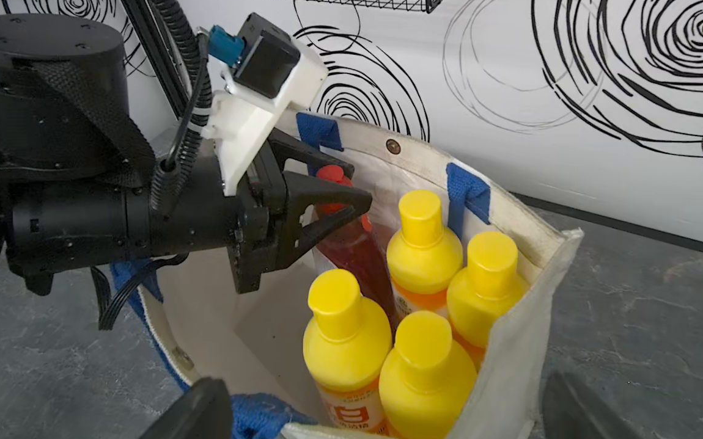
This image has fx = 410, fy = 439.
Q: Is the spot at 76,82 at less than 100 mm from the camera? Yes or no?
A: no
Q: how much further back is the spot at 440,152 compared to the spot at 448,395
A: 86 mm
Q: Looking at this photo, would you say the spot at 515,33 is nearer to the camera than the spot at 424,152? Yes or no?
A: no
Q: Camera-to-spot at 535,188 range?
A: 586 mm
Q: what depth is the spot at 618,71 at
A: 428 mm
